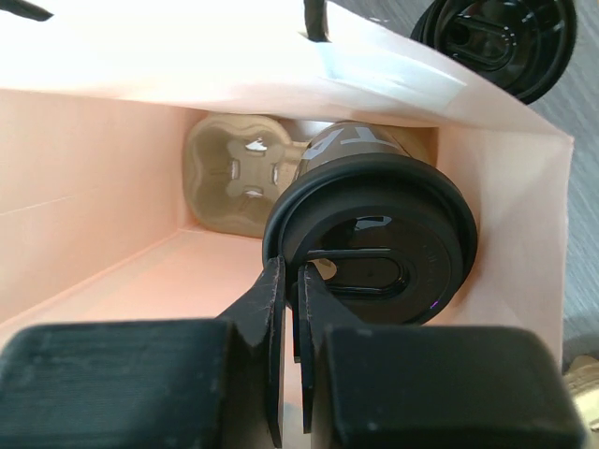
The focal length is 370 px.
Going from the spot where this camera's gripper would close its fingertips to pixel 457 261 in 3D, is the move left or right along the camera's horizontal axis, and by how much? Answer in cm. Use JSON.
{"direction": "right", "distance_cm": 6.1}

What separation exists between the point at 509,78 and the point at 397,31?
0.348ft

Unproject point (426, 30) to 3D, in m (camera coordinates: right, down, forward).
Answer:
(0.083, -0.128, 0.240)

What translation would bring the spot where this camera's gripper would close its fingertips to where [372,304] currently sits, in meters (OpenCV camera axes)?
(0.032, 0.015, 0.001)

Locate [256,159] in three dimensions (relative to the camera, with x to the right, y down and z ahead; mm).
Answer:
(-40, -58, 330)

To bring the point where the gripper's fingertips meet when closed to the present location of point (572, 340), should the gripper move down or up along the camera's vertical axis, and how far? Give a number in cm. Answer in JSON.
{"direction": "down", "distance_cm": 9.1}

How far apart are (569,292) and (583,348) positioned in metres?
0.059

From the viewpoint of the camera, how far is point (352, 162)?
5.20 inches

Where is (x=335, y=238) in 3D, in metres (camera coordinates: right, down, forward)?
(0.013, 0.005, 0.138)

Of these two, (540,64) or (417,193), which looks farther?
(540,64)

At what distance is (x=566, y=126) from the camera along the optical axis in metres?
0.292

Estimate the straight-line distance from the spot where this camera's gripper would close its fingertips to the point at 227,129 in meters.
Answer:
0.211

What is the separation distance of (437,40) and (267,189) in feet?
0.587

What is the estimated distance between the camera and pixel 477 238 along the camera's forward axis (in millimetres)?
142

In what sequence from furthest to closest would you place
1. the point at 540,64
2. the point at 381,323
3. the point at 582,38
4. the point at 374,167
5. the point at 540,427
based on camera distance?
the point at 582,38
the point at 540,64
the point at 381,323
the point at 374,167
the point at 540,427

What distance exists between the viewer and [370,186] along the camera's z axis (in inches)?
5.23

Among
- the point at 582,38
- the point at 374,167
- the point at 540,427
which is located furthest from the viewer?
the point at 582,38

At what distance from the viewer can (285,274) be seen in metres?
0.140

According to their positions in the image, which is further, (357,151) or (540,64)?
(540,64)

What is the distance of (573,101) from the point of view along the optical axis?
0.287 meters

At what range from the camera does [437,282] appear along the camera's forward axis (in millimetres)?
141

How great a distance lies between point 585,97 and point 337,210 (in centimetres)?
27.8

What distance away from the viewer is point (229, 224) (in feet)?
1.118

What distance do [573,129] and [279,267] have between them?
29.3cm

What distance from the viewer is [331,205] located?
131mm

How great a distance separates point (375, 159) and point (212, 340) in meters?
0.105
